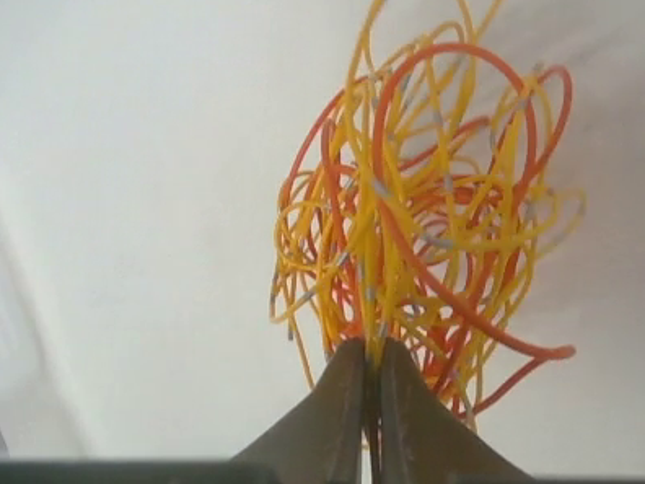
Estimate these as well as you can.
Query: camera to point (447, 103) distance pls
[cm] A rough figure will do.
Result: approx. 22 centimetres
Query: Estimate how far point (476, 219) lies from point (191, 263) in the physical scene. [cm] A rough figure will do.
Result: approx. 23 centimetres
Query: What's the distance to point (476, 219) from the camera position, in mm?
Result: approx. 188 millimetres
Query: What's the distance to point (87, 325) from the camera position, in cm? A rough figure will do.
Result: approx. 51 centimetres
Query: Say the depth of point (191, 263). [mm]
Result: approx. 380 millimetres
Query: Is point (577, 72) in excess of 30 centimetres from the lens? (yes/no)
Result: no
